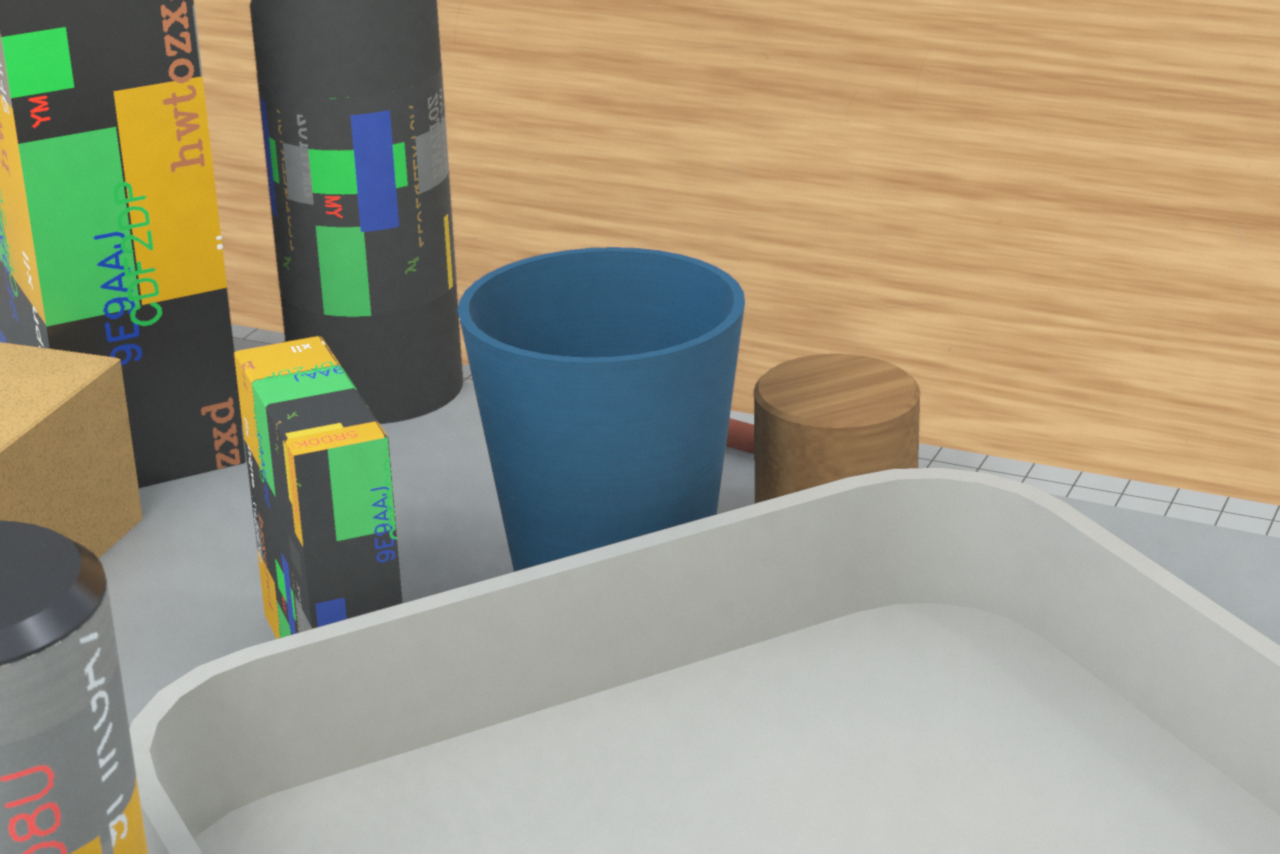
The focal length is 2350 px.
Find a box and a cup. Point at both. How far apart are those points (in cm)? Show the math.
Box: at (316, 488), depth ~ 59.3 cm
Cup: at (602, 415), depth ~ 62.5 cm
Offset across the image ~ 7.4 cm
Depth offset = 62.5 - 59.3 = 3.2 cm
Total distance = sqrt(offset across the image**2 + depth offset**2) = sqrt(7.4**2 + 3.2**2) = 8.1 cm
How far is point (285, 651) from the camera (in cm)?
58.2
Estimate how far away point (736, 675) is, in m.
0.640
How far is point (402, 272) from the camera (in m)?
0.771
